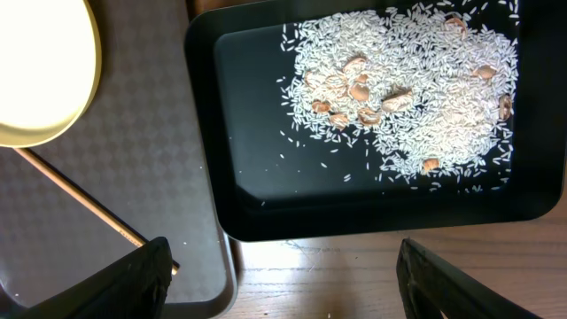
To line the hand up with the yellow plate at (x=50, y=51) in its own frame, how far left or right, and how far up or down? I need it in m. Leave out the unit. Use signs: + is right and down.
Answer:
(-0.212, -0.052)
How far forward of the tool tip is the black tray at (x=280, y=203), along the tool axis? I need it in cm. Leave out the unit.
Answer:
16.4
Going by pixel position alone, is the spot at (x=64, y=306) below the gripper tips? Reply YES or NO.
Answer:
YES.
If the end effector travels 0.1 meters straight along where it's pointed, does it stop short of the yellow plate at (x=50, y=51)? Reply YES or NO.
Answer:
YES.
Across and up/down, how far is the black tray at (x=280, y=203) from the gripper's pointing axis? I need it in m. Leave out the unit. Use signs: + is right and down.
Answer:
(-0.001, 0.084)
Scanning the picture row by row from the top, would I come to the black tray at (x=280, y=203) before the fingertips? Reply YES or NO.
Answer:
YES.
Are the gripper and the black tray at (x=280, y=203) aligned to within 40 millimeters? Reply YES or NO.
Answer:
NO.
